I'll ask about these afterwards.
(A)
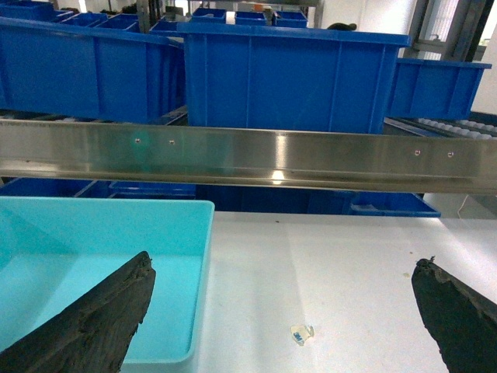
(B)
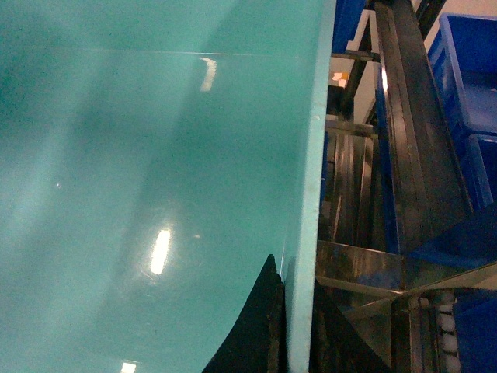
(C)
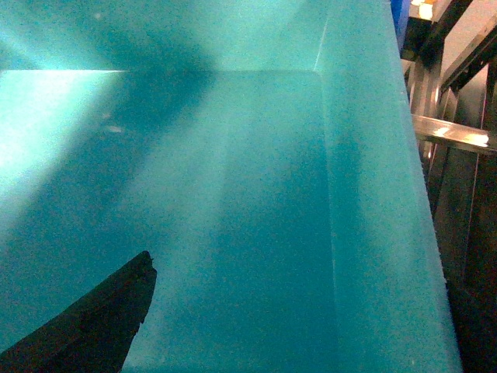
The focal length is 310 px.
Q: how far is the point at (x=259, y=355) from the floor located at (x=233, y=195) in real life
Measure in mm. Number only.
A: 92
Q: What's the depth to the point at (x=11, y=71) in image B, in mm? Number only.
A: 216
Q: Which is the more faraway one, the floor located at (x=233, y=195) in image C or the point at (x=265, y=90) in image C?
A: point at (x=265, y=90) in image C
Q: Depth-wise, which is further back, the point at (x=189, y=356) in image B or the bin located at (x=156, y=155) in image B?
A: bin located at (x=156, y=155) in image B
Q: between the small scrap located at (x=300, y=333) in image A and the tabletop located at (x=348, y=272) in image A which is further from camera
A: tabletop
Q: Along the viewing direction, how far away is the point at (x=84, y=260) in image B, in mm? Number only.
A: 167
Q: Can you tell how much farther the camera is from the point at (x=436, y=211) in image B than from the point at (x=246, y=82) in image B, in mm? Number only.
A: 130
